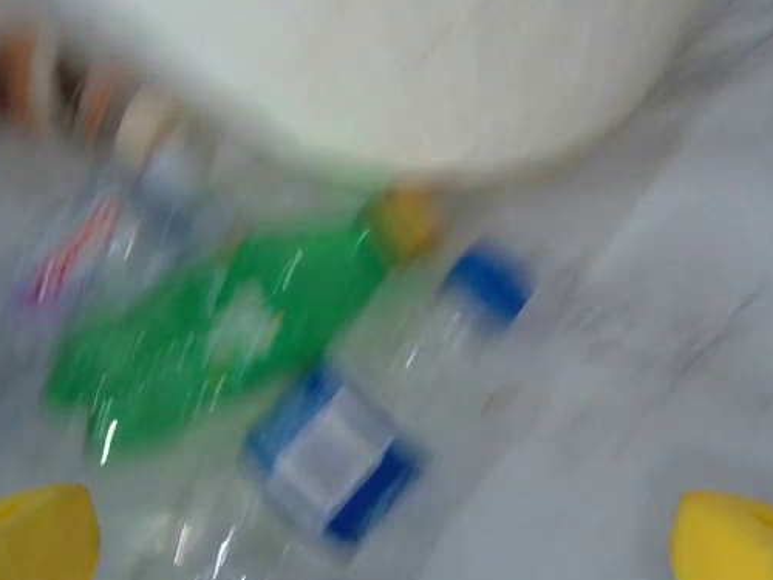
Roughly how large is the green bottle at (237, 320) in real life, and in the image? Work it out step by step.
Real size ≈ 15.4 cm
Edges: (76, 406), (433, 217)
Size in pixels = √((433 − 76)² + (406 − 217)²) = 404 px
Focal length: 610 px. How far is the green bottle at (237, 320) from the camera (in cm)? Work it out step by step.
Depth = focal length × real size ÷ size in pixels = 610 × 15.4 ÷ 404 = 23.3 cm
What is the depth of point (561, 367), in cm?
23.8
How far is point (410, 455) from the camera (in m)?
0.202
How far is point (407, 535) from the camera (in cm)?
23.8
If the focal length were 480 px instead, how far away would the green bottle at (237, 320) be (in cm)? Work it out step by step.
Depth = focal length × real size ÷ size in pixels = 480 × 15.4 ÷ 404 = 18.3 cm
